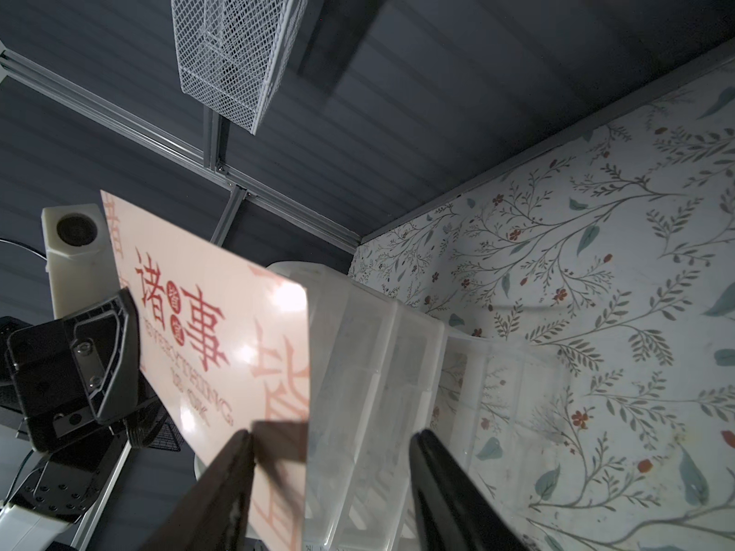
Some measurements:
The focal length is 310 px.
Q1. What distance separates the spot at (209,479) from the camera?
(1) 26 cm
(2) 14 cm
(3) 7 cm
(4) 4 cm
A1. 3

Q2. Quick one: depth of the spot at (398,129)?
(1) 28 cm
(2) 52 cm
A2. 2

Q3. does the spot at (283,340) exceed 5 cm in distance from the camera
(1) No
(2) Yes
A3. 2

